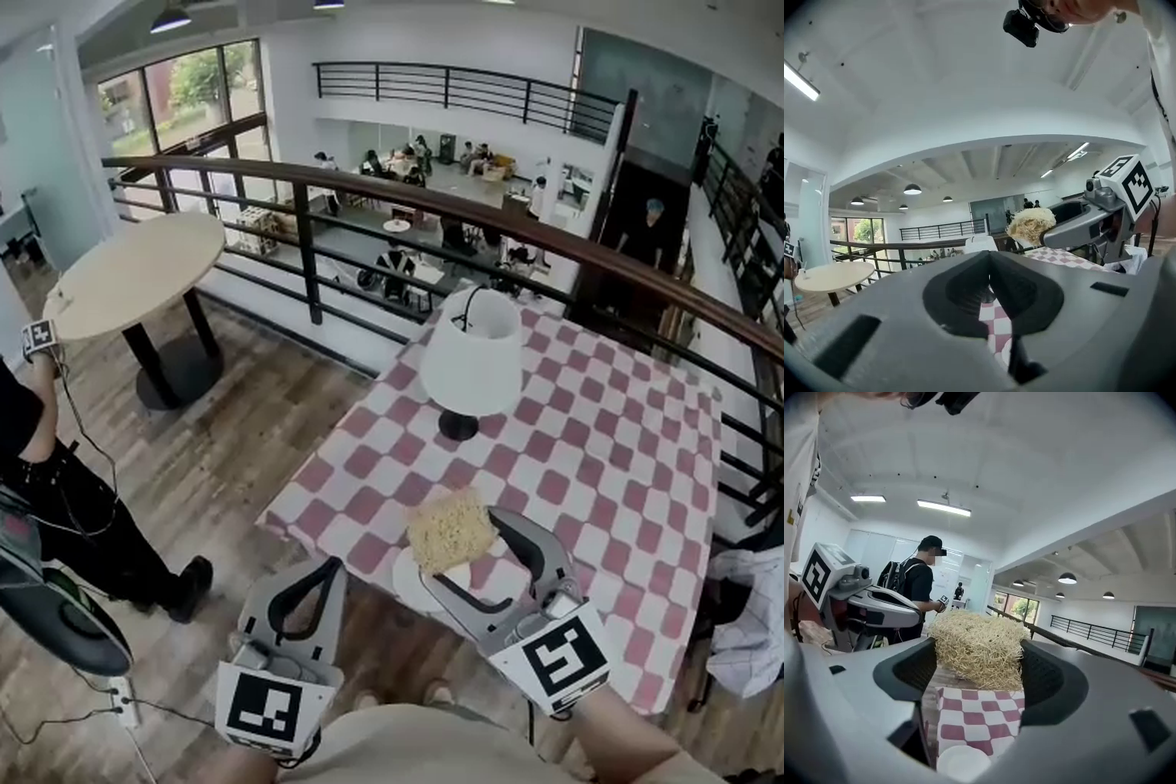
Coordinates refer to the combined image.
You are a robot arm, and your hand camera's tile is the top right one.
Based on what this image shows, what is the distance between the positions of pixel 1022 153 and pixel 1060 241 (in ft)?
17.268

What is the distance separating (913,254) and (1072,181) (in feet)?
34.866

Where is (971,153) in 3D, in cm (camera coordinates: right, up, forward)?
(-37.1, 173.7, 455.2)

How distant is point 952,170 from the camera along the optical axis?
570.9 centimetres

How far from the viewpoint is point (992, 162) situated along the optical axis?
17.910ft

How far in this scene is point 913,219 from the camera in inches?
271.81

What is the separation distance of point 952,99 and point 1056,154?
523.6 centimetres

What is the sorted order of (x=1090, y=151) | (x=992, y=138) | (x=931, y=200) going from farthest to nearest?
(x=931, y=200)
(x=1090, y=151)
(x=992, y=138)

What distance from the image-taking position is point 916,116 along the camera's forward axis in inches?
59.20

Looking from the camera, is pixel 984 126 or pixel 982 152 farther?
pixel 982 152

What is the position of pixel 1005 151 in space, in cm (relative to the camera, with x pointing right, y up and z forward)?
(101.1, 181.9, 449.6)

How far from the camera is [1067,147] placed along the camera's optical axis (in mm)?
4013

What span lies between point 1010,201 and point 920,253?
21.595 feet

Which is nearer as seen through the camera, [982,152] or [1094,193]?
[1094,193]

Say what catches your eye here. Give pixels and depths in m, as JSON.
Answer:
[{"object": "scrubber", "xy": [1030, 226], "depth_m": 0.149}]

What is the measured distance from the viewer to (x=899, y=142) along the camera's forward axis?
4.788 ft

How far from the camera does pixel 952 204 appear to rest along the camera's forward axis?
6.887m

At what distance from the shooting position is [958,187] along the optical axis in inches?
270.81
